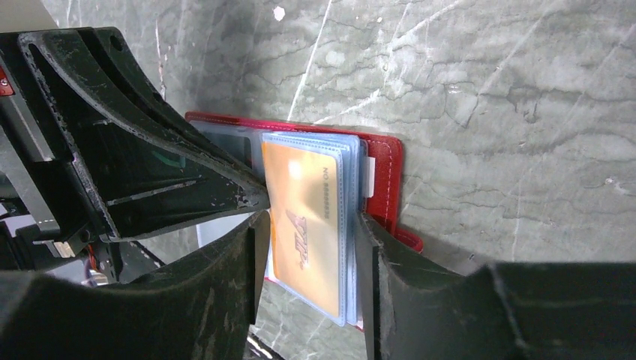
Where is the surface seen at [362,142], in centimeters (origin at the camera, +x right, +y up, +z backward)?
(1.7, 1.6, -14.4)

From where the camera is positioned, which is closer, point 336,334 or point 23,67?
point 23,67

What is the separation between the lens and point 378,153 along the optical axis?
0.466ft

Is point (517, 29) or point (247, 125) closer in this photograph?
point (517, 29)

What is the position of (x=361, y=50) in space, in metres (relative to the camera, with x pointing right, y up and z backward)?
(0.016, 0.054, -0.137)

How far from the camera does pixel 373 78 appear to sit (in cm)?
13.7

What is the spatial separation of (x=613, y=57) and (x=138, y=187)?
196 mm

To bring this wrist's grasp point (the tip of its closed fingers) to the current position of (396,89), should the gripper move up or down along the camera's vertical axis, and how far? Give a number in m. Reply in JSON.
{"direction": "up", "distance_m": 0.055}

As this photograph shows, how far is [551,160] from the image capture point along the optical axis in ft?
0.349

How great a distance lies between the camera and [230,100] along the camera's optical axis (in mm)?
196

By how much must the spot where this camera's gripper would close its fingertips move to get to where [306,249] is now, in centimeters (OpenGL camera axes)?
(-0.3, -1.8, -2.0)

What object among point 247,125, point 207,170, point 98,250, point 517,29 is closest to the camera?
point 517,29

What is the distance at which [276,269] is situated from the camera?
0.193 meters

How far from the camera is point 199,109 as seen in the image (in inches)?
8.57

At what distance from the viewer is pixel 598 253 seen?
10.5cm

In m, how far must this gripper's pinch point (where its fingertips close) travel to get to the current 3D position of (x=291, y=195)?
0.022

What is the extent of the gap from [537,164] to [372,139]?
62mm

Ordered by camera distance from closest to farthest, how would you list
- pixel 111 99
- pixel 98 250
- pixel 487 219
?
pixel 487 219 → pixel 111 99 → pixel 98 250

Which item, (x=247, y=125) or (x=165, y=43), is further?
(x=165, y=43)

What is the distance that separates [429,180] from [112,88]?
0.483ft

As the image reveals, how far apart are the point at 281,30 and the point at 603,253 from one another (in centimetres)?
15.8

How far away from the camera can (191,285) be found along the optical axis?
70mm

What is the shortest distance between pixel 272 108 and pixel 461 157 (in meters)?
0.101

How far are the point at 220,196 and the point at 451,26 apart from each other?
13.3cm

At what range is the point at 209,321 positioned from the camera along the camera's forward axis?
7.7 cm

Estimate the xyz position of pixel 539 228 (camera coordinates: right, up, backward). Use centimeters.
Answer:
(7.6, -1.8, -11.4)

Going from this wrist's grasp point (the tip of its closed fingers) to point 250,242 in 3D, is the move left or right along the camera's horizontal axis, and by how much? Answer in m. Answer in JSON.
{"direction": "left", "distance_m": 0.021}
